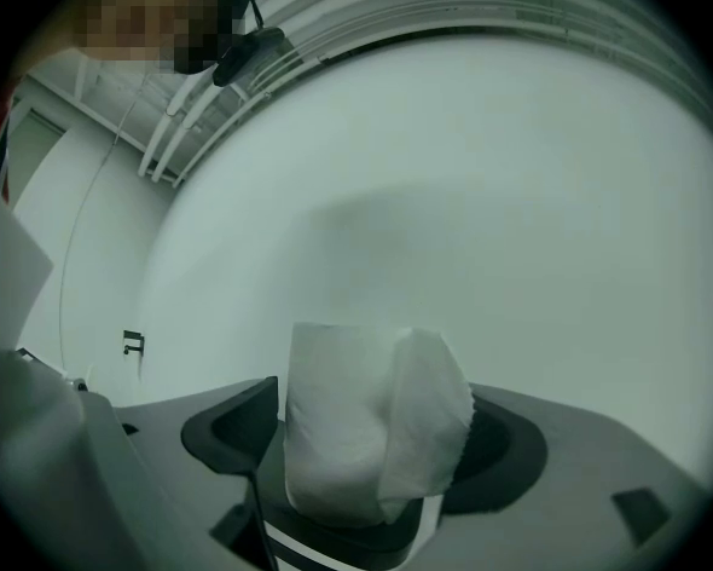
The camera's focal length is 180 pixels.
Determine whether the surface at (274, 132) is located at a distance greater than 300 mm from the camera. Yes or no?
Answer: yes
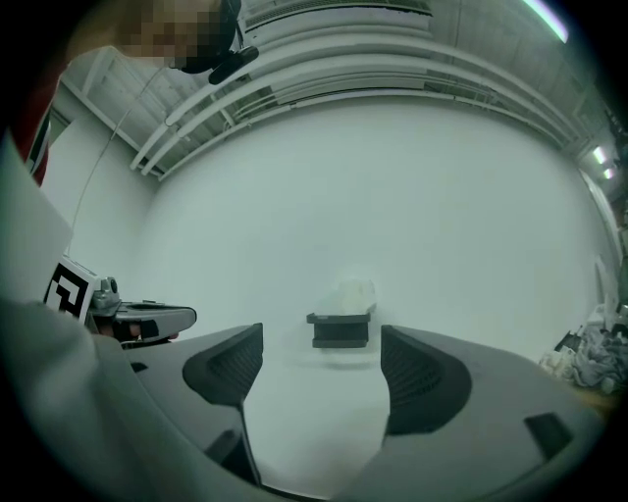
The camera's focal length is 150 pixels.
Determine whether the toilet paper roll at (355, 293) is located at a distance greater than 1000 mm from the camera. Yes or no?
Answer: no
